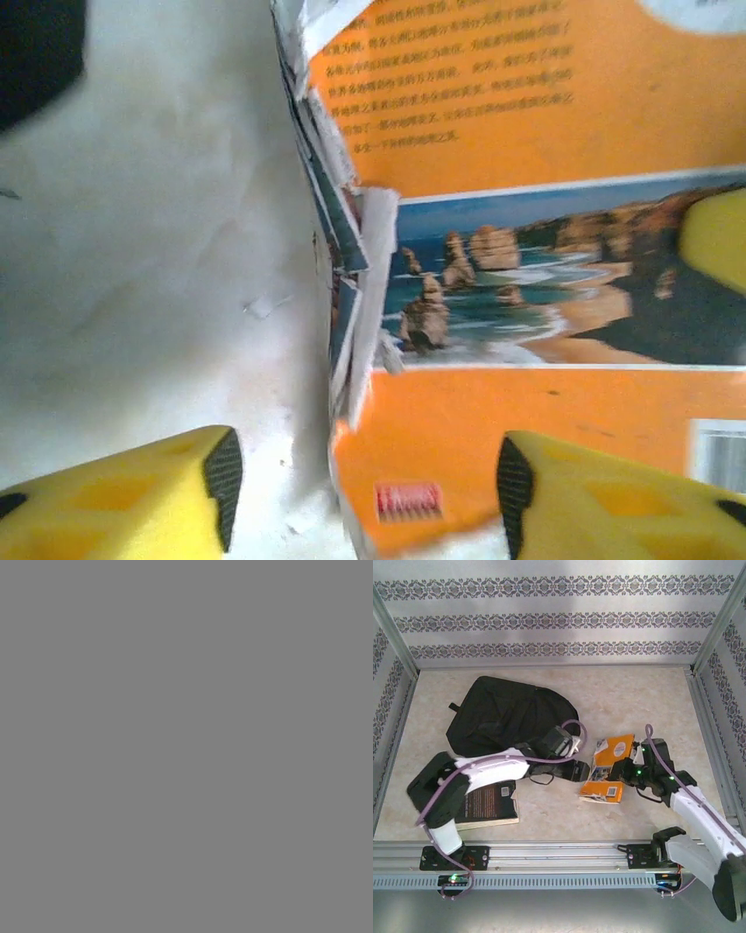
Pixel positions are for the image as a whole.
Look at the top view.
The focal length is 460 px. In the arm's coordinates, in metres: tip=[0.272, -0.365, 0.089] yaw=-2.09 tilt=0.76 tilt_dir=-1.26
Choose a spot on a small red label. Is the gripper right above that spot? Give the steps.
Small red label: at (408, 503)
Going straight down, the gripper lands at: (254, 399)
Gap right in the image ≈ 0.041 m
Gap up in the image ≈ -0.033 m
Image right, in the arm's axes = (cos(yaw), sin(yaw)) = (cos(-2.09), sin(-2.09)) = (-0.496, -0.868)
Image up, in the arm's axes = (-sin(yaw), cos(yaw)) = (0.868, -0.496)
Move = gap right × image right + gap up × image up = 0.041 × (-0.496, -0.868) + (-0.033) × (0.868, -0.496) = (-0.049, -0.019) m
New position = tip + move = (0.272, -0.365) + (-0.049, -0.019) = (0.223, -0.384) m
Length of the move = √((-0.049)² + (-0.019)²) = 0.053 m
Lined up (within 0.02 m)? 0.053 ≥ 0.02, so no
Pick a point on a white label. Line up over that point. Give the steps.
White label: at (717, 456)
Going straight down, the gripper lands at: (254, 399)
Gap right in the image ≈ 0.103 m
Gap up in the image ≈ -0.013 m
Image right, in the arm's axes = (cos(yaw), sin(yaw)) = (cos(-2.09), sin(-2.09)) = (-0.496, -0.868)
Image up, in the arm's axes = (-sin(yaw), cos(yaw)) = (0.868, -0.496)
Move = gap right × image right + gap up × image up = 0.103 × (-0.496, -0.868) + (-0.013) × (0.868, -0.496) = (-0.062, -0.083) m
New position = tip + move = (0.272, -0.365) + (-0.062, -0.083) = (0.210, -0.448) m
Length of the move = √((-0.062)² + (-0.083)²) = 0.104 m
Lined up already (within 0.02 m)? 0.104 ≥ 0.02, so no
